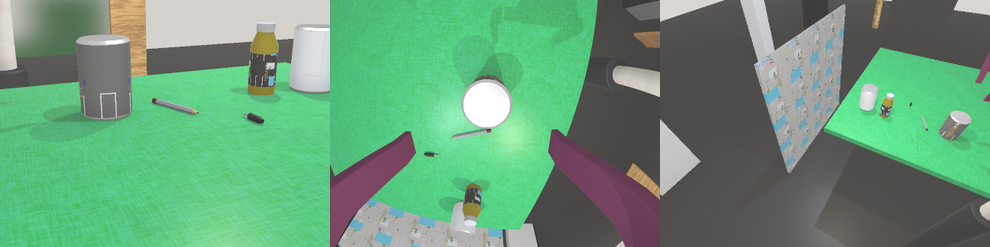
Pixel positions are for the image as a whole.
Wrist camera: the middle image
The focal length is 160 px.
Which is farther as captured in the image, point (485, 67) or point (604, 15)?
point (604, 15)

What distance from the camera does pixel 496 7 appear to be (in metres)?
0.255

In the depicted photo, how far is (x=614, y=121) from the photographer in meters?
1.107

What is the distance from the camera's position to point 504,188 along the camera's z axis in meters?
0.419

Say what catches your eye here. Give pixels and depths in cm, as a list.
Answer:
- plug [430, 154]: 36.2 cm
- pencil [472, 134]: 34.6 cm
- bottle [472, 204]: 34.0 cm
- can [487, 102]: 21.7 cm

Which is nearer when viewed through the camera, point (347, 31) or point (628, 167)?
point (347, 31)

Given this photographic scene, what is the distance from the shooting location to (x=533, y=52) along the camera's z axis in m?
0.292

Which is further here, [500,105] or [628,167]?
[628,167]

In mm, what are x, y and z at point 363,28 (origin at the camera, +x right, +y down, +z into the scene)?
(-333, -242, 243)

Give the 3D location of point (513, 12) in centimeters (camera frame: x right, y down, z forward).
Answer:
(3.7, -22.6, 26.1)

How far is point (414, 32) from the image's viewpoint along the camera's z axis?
0.871ft

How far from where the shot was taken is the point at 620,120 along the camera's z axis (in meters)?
1.104

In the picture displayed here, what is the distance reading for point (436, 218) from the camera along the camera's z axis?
1.559 feet

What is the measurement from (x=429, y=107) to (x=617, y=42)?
4.558 feet

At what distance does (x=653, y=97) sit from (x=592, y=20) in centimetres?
165.4

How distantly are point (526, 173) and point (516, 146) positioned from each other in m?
0.094

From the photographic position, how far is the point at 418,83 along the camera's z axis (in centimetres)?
30.7

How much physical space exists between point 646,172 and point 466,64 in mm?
2646
